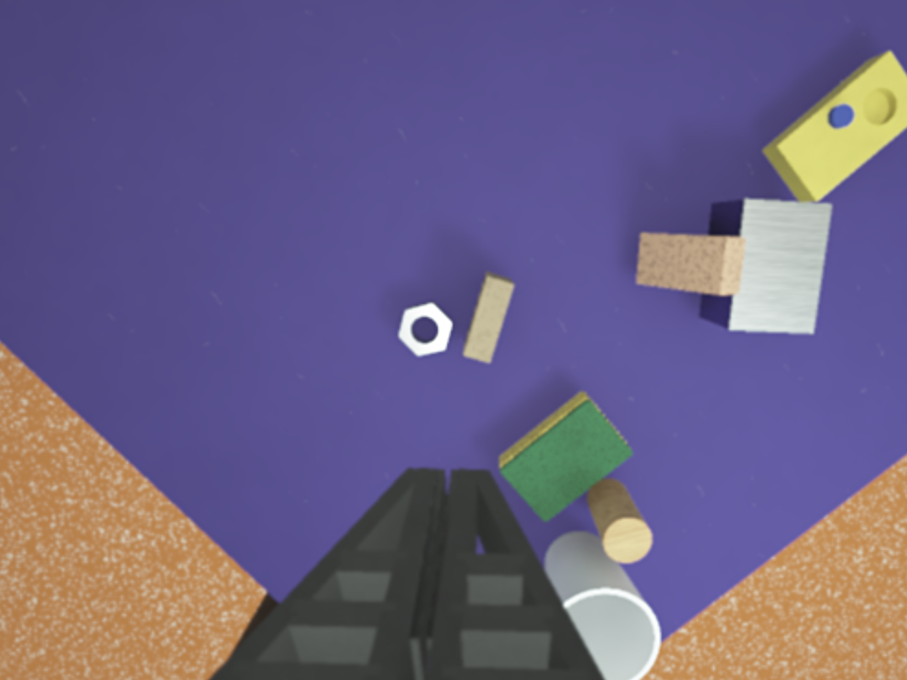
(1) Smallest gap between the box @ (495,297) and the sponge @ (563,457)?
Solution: about 8.1 centimeters
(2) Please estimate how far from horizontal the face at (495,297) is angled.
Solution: about 0 deg
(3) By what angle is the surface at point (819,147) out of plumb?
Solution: about 90 deg
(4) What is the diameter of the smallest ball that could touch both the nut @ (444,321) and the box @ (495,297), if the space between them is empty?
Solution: about 1.6 centimeters
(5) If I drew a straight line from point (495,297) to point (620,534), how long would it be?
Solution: about 21.3 centimeters
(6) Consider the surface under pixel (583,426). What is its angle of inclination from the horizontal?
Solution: about 0 deg
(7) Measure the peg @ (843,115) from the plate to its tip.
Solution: about 0.7 centimeters
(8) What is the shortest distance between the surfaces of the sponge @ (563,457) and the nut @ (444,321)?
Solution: about 11.0 centimeters
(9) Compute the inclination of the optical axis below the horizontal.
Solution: about 78 deg
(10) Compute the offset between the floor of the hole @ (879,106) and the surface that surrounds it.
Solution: about 1.0 centimeters
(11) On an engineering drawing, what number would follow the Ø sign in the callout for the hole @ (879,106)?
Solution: about 2.8 centimeters
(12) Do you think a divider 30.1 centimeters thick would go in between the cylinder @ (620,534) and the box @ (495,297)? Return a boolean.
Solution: false
